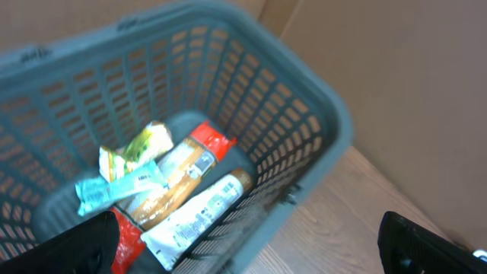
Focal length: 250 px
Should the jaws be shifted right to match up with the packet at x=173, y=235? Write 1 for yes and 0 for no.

0

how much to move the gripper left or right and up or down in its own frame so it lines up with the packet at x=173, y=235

11.4 cm left, 24.0 cm down

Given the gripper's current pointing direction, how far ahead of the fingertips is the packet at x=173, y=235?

21.2 cm

